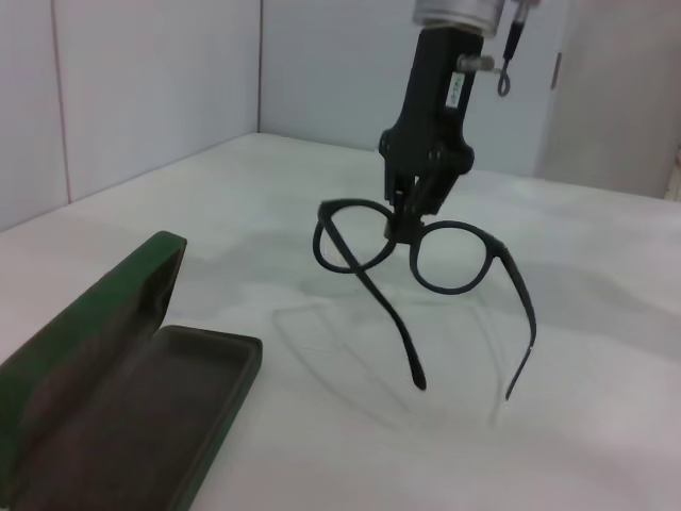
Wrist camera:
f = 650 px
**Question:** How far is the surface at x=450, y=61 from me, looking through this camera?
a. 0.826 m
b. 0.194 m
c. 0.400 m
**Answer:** c

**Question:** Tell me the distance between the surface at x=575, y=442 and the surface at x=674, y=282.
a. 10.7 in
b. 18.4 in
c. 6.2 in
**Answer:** a

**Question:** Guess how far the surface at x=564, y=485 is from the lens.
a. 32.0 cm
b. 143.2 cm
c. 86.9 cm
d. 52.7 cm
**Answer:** a

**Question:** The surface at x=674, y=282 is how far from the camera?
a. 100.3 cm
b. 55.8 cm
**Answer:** b

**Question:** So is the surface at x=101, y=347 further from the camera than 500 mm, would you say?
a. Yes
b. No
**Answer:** b

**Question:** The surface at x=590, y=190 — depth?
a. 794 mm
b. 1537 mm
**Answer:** a

